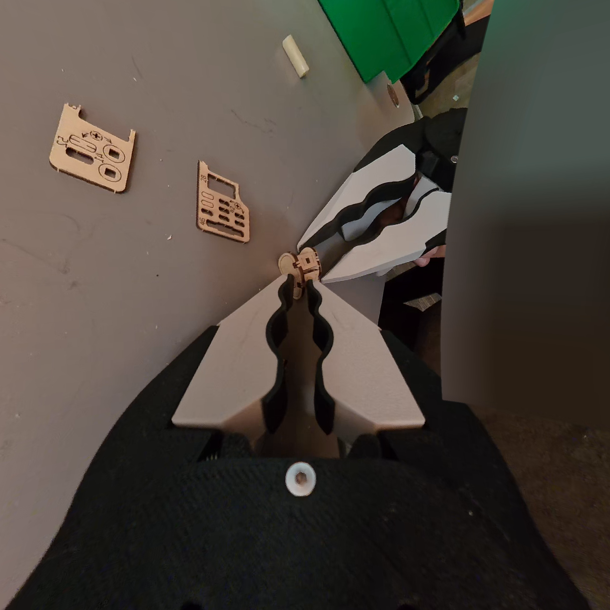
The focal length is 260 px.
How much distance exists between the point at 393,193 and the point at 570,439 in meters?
0.190

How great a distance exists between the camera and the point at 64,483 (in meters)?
0.078

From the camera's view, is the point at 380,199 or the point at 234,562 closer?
the point at 234,562

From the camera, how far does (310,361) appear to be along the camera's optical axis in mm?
160

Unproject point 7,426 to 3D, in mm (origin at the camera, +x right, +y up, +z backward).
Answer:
(-84, -35, -73)

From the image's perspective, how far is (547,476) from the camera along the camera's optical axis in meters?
0.154

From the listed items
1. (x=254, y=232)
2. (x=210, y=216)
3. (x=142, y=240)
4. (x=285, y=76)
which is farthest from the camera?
(x=285, y=76)

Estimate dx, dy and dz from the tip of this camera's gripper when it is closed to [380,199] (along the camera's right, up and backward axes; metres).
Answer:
(0.053, 0.059, -0.026)

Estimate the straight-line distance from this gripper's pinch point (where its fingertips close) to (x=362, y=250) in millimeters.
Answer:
39

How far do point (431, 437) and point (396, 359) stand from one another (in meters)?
0.026

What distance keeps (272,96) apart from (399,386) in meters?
0.212

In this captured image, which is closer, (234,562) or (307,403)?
(234,562)

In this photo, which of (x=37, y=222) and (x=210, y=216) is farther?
(x=210, y=216)

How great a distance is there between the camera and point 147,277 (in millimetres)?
105

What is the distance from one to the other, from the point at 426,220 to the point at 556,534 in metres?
0.186

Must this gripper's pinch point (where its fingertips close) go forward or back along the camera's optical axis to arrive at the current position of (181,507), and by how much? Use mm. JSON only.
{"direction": "back", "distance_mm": 106}

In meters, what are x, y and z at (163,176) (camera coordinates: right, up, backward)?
(-0.065, 0.059, -0.118)

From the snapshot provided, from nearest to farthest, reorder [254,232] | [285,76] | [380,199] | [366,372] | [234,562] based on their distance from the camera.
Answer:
1. [234,562]
2. [366,372]
3. [254,232]
4. [380,199]
5. [285,76]

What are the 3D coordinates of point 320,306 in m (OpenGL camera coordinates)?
(0.007, -0.001, -0.118)

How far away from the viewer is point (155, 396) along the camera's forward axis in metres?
0.070

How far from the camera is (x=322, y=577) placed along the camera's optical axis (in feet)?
0.128

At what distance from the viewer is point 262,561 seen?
0.041 m

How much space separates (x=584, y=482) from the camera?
0.144 meters

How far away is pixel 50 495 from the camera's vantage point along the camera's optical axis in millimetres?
76

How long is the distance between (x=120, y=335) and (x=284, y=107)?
0.193 metres

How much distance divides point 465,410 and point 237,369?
6.5 centimetres

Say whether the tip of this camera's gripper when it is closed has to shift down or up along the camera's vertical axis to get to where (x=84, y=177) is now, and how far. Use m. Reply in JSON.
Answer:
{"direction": "up", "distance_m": 0.032}
